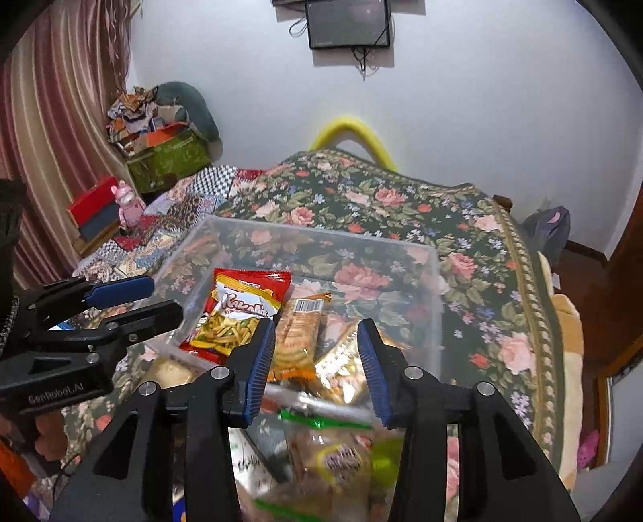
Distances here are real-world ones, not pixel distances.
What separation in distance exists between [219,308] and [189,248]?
90mm

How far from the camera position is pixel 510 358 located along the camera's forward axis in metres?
0.19

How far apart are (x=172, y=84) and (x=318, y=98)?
39.24 inches

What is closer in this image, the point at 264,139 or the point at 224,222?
the point at 224,222

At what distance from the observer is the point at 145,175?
125.9cm

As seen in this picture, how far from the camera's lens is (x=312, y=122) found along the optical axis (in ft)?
4.04

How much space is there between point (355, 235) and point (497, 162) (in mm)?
1345

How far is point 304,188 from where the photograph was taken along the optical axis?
17.48 inches

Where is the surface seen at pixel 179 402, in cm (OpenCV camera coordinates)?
(-4.2, 4.2, 6.1)

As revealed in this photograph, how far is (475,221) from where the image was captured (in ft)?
1.29

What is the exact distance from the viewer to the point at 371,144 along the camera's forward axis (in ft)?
3.96

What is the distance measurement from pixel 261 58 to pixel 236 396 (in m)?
1.56

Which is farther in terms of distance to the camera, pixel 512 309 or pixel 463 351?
pixel 512 309

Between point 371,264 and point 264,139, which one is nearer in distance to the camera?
point 371,264

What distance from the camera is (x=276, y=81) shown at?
3.600 ft

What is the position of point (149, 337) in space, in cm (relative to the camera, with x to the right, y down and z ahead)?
(-9.1, 3.9, 11.1)

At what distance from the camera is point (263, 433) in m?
0.17

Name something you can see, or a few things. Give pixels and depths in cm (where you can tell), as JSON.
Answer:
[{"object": "clear plastic bin", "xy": [435, 281]}, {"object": "orange-edged cracker pack", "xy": [299, 333], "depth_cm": 19.6}, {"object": "red snack bag", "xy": [257, 278], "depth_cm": 26.9}, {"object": "golden snack", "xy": [342, 361], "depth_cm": 18.8}]
